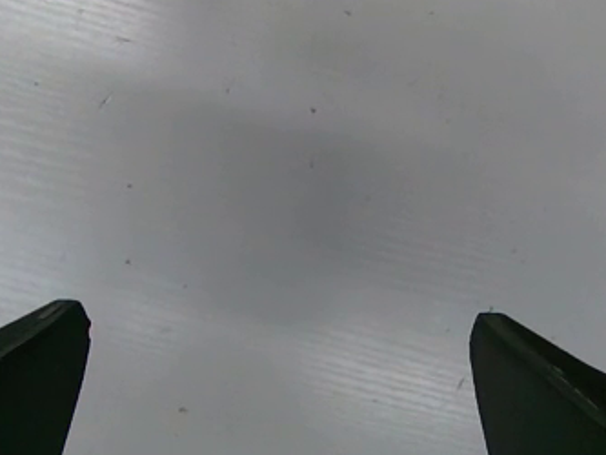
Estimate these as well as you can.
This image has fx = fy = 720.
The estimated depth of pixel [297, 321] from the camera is 334 mm.
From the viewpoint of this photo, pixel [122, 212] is 305 mm away.
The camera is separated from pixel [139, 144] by 298 mm.
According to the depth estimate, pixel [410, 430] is 362 mm from the camera.
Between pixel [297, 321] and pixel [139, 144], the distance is 108 mm.
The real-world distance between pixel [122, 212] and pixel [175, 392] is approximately 91 mm.
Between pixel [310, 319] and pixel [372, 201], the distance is 63 mm.
